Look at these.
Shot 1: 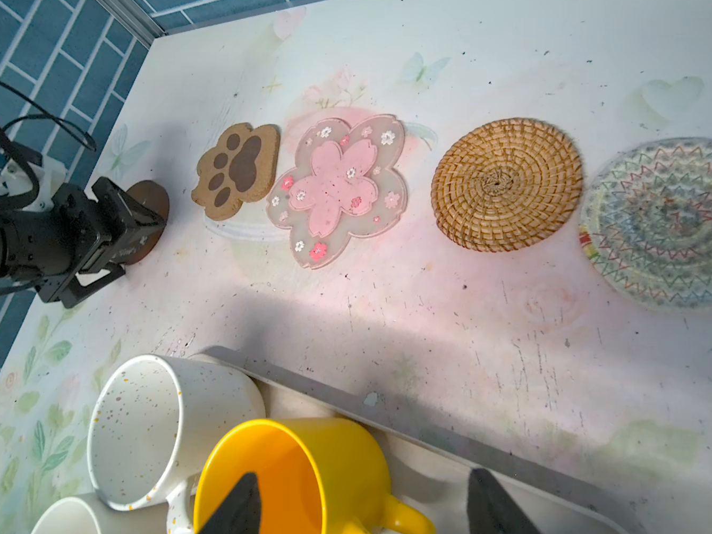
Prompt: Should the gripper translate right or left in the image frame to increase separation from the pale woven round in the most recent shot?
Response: left

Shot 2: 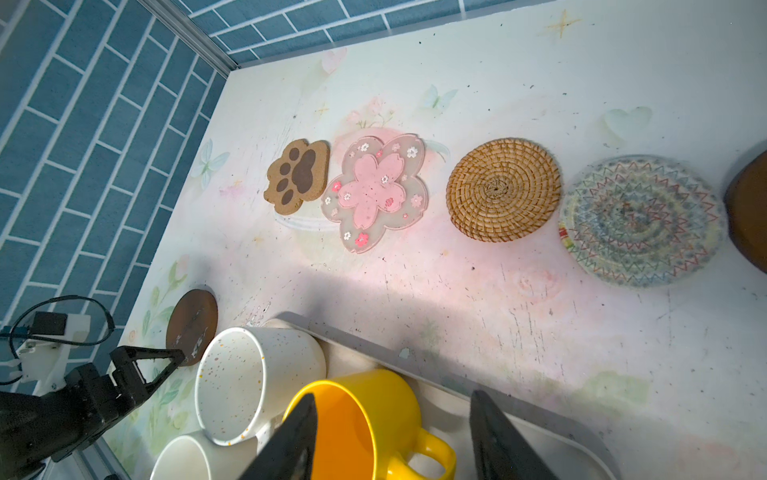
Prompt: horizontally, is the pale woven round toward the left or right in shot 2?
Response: right

